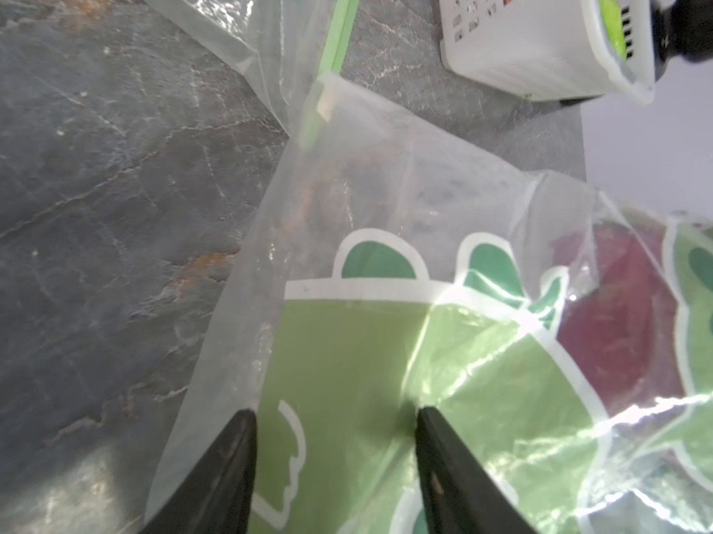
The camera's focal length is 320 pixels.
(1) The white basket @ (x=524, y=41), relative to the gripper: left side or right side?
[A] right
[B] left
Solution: A
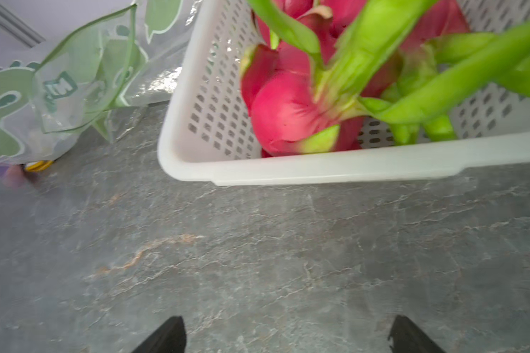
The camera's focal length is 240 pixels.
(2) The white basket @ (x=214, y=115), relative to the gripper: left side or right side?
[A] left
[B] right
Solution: A
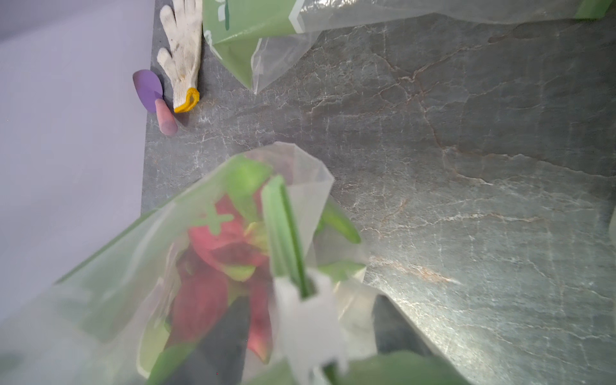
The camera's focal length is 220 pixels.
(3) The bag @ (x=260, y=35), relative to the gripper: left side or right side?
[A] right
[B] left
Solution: B
